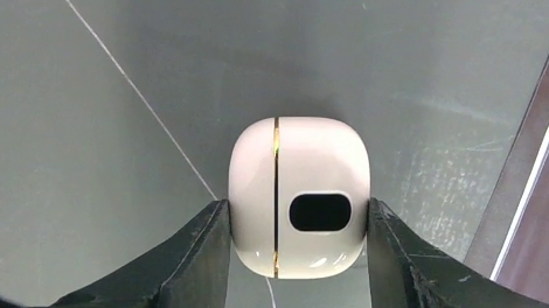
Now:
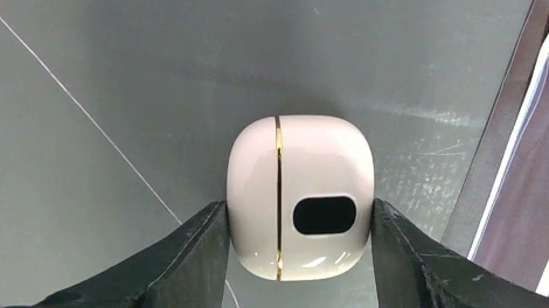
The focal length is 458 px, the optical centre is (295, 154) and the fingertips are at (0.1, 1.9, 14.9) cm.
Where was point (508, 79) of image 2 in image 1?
[544, 79]
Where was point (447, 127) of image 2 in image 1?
[484, 124]
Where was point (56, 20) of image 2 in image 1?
[118, 6]
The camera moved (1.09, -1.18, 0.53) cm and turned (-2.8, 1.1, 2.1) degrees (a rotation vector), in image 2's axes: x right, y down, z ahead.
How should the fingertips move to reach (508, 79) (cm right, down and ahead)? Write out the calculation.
Match in image 1: (544, 79)
Lens distortion: small
With the camera's turn undone = (544, 79) rotated by (2.8, -1.1, -2.1) degrees = (532, 48)
Shift in y = 48 - 79 = -31 px
Pixels from centre = 48 - 154 = -106 px
Depth = (focal length * move down - pixels from centre * move ahead) / shift = (458 * (-1.18) - (-106) * 0.53) / (-31) = (-540.44 - (-56.18)) / (-31) = -484.26 / (-31) = 15.6 cm
Right of the camera = (x - centre x) * depth / focal length = (508 - 295) * 15.6 / 458 = 7.3 cm
Down from the camera = (y - centre y) * depth / focal length = (79 - 154) * 15.6 / 458 = -2.6 cm
Offset = (right, down, depth) - fingertips = (7.3, -2.6, 15.6) - (0.1, 1.9, 14.9) = (7.2, -4.5, 0.7) cm
Between the fingers? no
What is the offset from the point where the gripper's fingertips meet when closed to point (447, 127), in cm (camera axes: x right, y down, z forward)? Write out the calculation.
Match in image 1: (484, 124)
Lens distortion: small
With the camera's turn undone = (484, 124) rotated by (2.8, -1.1, -2.1) degrees = (473, 95)
Shift in y = 95 - 127 = -32 px
Pixels from centre = 95 - 154 = -59 px
Depth = (focal length * move down - pixels from centre * move ahead) / shift = (458 * (-1.18) - (-59) * 0.53) / (-32) = (-540.44 - (-31.27)) / (-32) = -509.17 / (-32) = 15.9 cm
Right of the camera = (x - centre x) * depth / focal length = (447 - 295) * 15.9 / 458 = 5.3 cm
Down from the camera = (y - centre y) * depth / focal length = (127 - 154) * 15.9 / 458 = -0.9 cm
Offset = (right, down, depth) - fingertips = (5.3, -0.9, 15.9) - (0.1, 1.9, 14.9) = (5.2, -2.8, 1.0) cm
Between the fingers? no
